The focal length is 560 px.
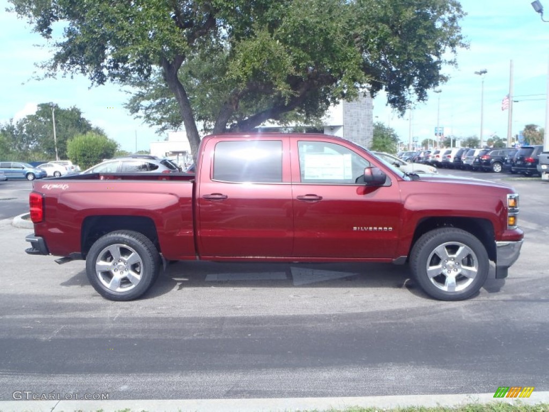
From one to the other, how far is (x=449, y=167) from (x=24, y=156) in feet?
189

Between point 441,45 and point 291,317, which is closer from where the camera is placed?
point 291,317

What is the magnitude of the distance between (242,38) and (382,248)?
26.0 feet

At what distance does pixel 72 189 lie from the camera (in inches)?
267

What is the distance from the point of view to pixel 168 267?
862 cm

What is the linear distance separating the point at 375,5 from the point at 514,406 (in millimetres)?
11375

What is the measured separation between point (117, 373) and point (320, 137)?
11.8 feet

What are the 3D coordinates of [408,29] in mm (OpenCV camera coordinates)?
(3445, -4536, 14445)

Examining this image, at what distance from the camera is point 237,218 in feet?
21.7

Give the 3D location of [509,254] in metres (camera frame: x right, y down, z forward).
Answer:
(2.74, 0.57, 6.55)

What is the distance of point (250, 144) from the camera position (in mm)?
6887

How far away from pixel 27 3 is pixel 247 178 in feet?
32.9

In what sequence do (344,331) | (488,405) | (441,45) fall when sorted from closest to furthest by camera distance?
1. (488,405)
2. (344,331)
3. (441,45)

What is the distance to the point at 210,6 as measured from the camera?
1265 centimetres

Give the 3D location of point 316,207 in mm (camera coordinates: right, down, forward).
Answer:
(493, 22, 6566)

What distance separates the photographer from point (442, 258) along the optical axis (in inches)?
261

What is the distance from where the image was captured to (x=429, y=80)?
53.6 ft

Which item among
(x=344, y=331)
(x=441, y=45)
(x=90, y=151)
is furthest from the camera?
(x=90, y=151)

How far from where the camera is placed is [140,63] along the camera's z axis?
43.3 ft

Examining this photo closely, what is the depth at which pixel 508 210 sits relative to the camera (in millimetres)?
6559

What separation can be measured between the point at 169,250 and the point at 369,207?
245 centimetres

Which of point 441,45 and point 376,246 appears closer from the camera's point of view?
point 376,246

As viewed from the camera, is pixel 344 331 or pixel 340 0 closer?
pixel 344 331
